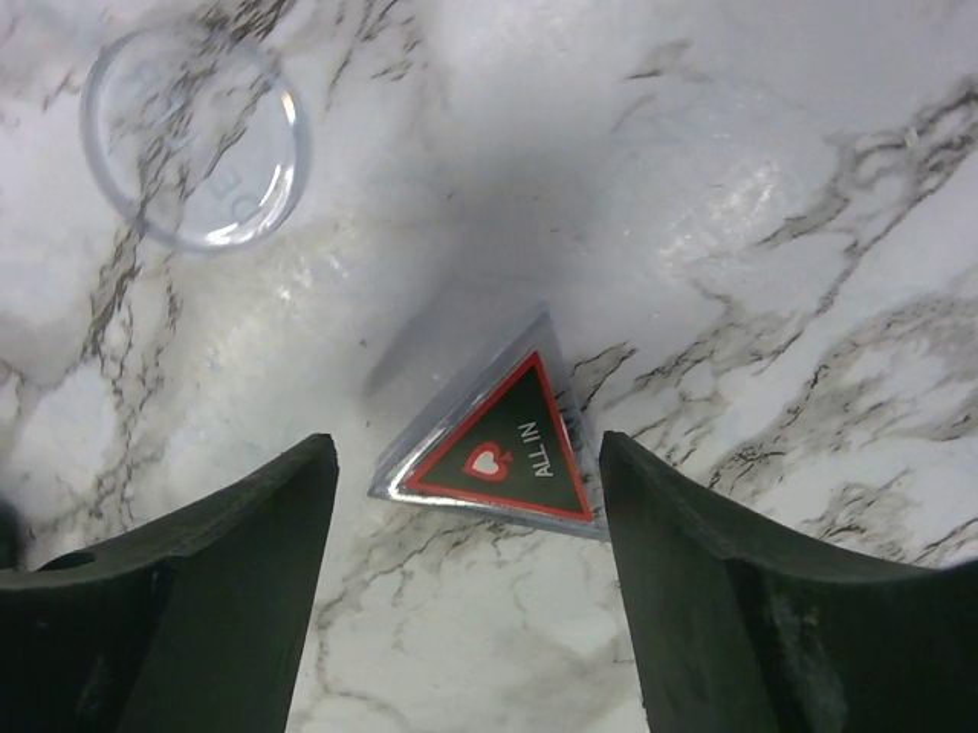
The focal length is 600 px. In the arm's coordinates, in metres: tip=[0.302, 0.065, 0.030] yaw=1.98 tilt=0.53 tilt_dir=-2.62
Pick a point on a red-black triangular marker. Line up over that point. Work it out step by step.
Red-black triangular marker: at (508, 457)
Going straight down, the gripper lands at: (474, 425)
Gap right in the picture ≈ 0.010 m
Gap up in the picture ≈ -0.010 m
Picture right, in the arm's axes = (cos(yaw), sin(yaw)) = (cos(1.98), sin(1.98)) = (-0.398, 0.917)
Picture up, in the arm's axes = (-sin(yaw), cos(yaw)) = (-0.917, -0.398)
Move = gap right × picture right + gap up × picture up = 0.010 × (-0.398, 0.917) + (-0.010) × (-0.917, -0.398) = (0.005, 0.013) m
Goal = tip + move = (0.302, 0.065) + (0.005, 0.013) = (0.307, 0.078) m
Distance to move = √(0.005² + 0.013²) = 0.014 m
Lined up already (within 0.02 m)? 0.014 < 0.02, so yes
